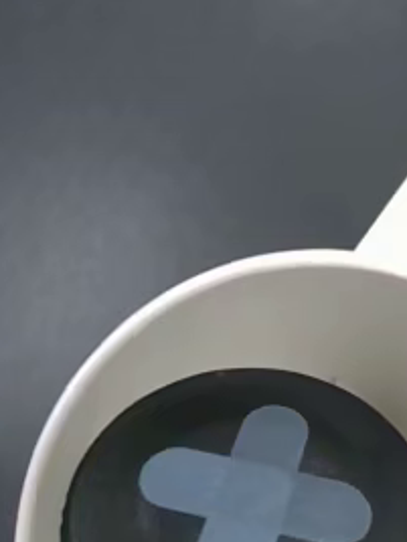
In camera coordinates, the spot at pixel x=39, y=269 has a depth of 4.3 feet.
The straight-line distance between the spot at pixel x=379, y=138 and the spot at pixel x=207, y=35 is 1.1 feet.
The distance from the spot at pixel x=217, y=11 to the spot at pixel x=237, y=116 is 0.6 feet.
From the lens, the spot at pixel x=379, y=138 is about 4.3 feet away.
